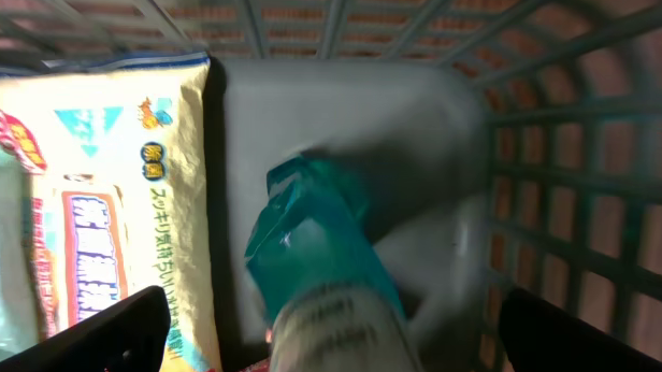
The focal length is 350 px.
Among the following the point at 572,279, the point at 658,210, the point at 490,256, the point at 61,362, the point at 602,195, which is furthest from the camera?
the point at 490,256

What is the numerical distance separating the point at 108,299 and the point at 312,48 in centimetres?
17.4

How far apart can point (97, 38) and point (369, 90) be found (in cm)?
14.6

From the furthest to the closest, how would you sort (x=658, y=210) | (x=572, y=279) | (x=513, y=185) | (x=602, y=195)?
1. (x=513, y=185)
2. (x=572, y=279)
3. (x=602, y=195)
4. (x=658, y=210)

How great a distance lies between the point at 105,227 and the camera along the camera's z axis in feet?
0.603

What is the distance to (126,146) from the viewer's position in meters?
0.178

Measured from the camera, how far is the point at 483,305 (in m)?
0.237

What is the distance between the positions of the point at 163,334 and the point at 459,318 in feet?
0.689

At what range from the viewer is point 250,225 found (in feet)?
0.740

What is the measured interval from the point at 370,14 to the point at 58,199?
0.604 ft

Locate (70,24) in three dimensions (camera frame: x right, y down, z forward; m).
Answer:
(-0.113, -0.070, 0.150)

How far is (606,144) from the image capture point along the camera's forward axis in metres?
0.146

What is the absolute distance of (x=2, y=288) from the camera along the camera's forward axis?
0.629 feet

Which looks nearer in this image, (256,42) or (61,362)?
(61,362)

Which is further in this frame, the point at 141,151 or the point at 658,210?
the point at 141,151

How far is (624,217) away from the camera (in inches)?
5.63

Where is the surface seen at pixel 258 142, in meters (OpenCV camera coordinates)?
(-0.045, -0.027, 0.218)

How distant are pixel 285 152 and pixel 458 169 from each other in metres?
0.114

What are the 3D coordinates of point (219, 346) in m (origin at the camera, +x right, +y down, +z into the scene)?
(-0.075, 0.108, 0.235)

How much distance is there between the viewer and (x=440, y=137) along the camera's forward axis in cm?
22.6

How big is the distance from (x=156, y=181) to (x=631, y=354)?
0.627 ft

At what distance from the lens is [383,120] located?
22.1 cm
